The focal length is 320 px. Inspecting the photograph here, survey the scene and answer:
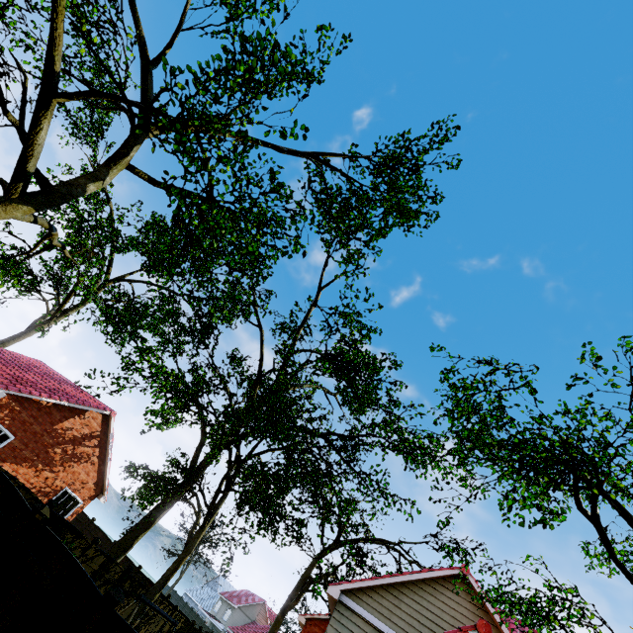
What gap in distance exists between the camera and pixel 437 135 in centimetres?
863

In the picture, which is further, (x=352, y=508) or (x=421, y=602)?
(x=352, y=508)

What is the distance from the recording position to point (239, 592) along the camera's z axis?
58.5 meters

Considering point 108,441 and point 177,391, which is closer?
point 177,391

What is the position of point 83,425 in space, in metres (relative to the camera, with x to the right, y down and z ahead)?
(-14.16, 6.64, 19.23)

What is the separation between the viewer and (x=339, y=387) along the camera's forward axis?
2688cm

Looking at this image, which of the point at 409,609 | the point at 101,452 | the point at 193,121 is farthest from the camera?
the point at 101,452

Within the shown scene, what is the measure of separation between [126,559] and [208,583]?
6816cm

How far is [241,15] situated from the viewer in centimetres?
624

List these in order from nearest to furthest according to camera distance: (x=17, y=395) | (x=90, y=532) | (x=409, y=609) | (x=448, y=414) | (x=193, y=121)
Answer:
(x=193, y=121)
(x=448, y=414)
(x=409, y=609)
(x=17, y=395)
(x=90, y=532)

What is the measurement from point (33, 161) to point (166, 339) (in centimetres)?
2527

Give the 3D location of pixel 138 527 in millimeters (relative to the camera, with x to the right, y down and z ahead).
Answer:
(-10351, 12312, 18453)

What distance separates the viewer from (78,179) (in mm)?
6070

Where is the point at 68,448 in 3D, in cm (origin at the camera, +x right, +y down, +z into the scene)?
(-1473, 785, 1881)

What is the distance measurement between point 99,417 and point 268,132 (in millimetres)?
22191

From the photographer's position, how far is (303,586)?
23578 millimetres

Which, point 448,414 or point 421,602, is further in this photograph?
point 421,602

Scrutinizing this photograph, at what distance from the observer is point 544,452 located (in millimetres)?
7203

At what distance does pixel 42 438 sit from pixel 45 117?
1907 centimetres

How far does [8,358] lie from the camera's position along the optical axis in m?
21.0

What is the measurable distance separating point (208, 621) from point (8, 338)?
56347mm

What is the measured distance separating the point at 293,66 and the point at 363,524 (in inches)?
1304

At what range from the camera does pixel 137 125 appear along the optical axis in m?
6.88
